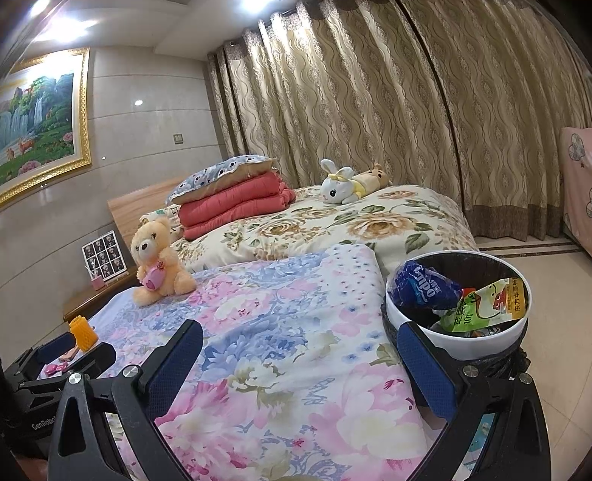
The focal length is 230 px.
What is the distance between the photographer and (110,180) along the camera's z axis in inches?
44.66

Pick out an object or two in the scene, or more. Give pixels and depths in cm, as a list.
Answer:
- blue snack bag (422, 290): 22.6 cm
- green packet (487, 305): 19.4 cm
- white-rimmed trash bin (483, 346): 14.5 cm

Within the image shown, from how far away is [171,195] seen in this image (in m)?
1.058

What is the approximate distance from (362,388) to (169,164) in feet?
6.185

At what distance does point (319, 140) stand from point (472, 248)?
1462 millimetres

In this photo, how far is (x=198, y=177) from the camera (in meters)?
1.074

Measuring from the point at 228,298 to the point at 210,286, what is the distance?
10.2cm

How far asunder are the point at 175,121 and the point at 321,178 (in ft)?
4.399

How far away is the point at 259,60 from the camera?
5.104ft

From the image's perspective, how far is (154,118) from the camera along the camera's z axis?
141.5 centimetres

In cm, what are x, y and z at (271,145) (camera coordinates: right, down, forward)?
(-20.3, -79.2, 182.8)

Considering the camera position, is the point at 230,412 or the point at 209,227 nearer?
the point at 230,412

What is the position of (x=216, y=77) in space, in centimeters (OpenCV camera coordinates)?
(-77.4, -160.1, 177.2)

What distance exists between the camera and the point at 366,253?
496 mm

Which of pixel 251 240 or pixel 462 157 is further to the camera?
pixel 462 157

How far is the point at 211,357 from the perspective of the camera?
0.925 ft

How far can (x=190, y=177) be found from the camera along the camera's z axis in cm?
108.5

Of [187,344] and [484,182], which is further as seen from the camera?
[484,182]
